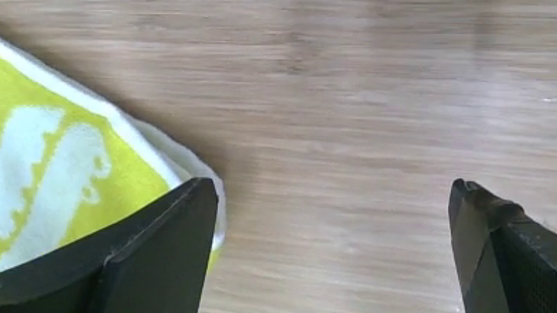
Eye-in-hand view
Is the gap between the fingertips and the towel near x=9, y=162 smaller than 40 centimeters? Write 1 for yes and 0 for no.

1

